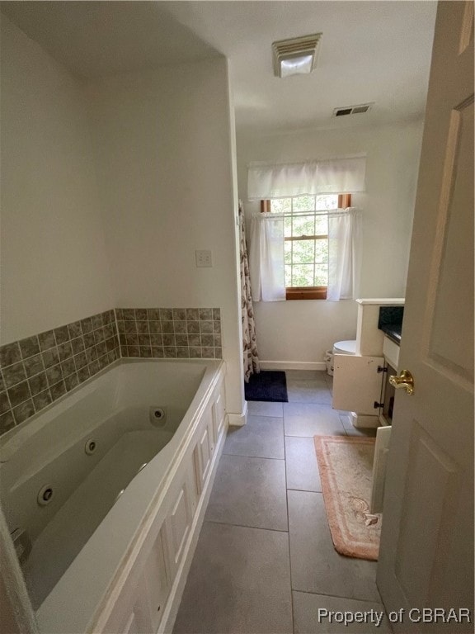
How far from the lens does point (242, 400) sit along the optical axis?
1937mm

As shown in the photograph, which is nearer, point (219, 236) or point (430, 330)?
point (430, 330)

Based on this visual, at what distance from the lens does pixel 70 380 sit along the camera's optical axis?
145cm

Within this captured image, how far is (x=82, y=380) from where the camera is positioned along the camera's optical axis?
154 centimetres

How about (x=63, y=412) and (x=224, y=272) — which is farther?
(x=224, y=272)

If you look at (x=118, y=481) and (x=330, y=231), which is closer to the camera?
(x=118, y=481)

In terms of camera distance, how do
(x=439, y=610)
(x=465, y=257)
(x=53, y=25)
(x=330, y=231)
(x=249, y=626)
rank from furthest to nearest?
(x=330, y=231), (x=53, y=25), (x=249, y=626), (x=439, y=610), (x=465, y=257)

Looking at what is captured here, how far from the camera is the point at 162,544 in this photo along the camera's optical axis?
834mm

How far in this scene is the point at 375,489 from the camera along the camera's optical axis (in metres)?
1.05

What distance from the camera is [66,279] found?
4.68ft

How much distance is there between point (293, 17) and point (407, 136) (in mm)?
1651

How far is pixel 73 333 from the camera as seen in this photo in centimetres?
148

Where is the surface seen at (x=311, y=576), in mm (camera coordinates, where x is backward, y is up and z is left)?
(-1032, -1100, -313)

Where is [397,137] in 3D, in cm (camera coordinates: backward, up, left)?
(-221, 163, -145)

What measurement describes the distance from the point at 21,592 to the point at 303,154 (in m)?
2.93

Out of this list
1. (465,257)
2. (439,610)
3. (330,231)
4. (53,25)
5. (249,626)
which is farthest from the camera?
(330,231)

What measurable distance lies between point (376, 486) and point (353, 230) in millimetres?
2120

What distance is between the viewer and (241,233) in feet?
7.52

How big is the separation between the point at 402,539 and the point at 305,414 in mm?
1263

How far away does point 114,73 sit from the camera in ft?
4.84

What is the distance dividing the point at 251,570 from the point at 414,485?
0.82 meters

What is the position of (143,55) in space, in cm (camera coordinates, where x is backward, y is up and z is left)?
(-135, 145, 52)

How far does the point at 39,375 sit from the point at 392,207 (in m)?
3.06
